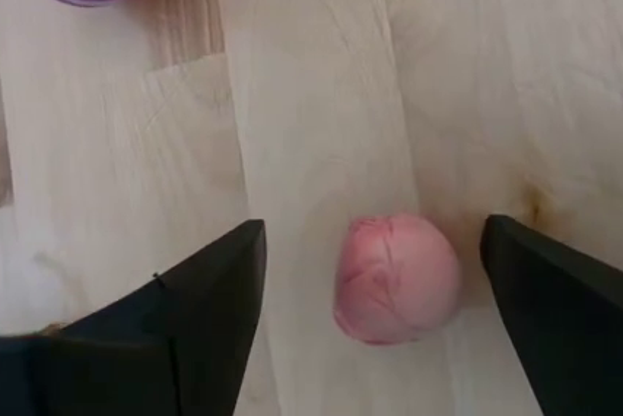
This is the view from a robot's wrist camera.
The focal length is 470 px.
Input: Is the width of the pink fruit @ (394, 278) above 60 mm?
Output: nope
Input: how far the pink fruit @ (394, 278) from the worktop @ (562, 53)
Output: Around 62 mm.
